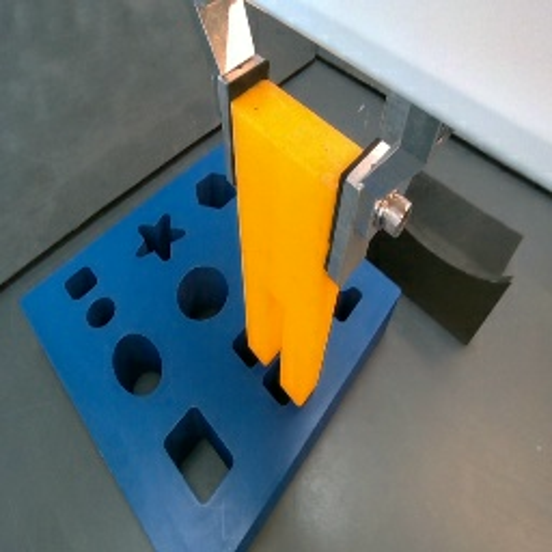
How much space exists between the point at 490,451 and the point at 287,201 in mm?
256

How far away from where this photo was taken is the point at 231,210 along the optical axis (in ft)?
1.078

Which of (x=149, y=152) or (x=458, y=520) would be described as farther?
(x=149, y=152)

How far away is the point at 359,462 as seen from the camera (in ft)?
0.870

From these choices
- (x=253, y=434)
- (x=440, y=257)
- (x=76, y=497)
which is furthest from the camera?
(x=440, y=257)

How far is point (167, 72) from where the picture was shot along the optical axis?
0.428 m

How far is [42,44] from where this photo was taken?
0.352 meters

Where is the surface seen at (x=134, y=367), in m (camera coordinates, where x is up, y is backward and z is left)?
(-0.057, -0.285, 0.114)

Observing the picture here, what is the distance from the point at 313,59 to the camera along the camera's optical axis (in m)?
0.576

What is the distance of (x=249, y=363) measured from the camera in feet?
0.972

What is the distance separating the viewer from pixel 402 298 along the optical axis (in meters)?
0.342

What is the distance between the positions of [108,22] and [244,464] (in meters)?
0.395

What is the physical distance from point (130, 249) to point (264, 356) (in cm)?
15.3

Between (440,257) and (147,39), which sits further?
(147,39)

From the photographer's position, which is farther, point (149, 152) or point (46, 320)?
point (149, 152)

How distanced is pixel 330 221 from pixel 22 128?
0.369 metres

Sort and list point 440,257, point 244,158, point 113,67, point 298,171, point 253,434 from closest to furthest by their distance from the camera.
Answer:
point 298,171 < point 244,158 < point 253,434 < point 440,257 < point 113,67

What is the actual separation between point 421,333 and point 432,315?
1.9cm

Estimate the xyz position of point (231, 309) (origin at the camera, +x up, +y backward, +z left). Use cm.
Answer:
(-1.9, -27.4, 3.0)

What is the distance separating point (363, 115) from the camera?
49.9 centimetres

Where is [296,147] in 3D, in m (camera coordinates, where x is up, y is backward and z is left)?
(0.034, -0.118, -0.009)

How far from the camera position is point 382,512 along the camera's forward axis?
0.815 ft

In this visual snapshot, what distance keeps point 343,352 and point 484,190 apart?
29.8 centimetres
